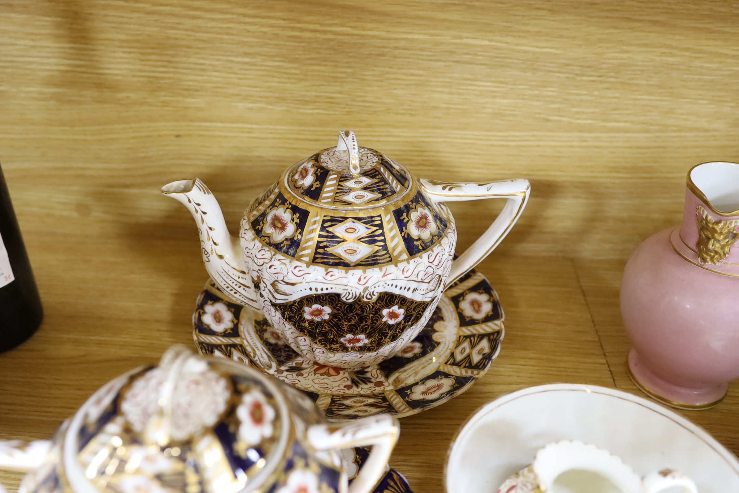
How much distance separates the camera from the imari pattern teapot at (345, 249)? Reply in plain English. From where the picture was taken, the imari pattern teapot at (345, 249) is about 43.5 cm away.
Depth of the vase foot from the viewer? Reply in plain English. Relative to the camera, the vase foot sits at a depth of 48.8 cm.
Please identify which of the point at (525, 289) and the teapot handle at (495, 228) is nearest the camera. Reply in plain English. In the depth comparison of the point at (525, 289) and the teapot handle at (495, 228), the closer one is the teapot handle at (495, 228).
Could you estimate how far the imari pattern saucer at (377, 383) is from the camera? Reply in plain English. From the lens, the imari pattern saucer at (377, 383) is about 48.5 cm away.
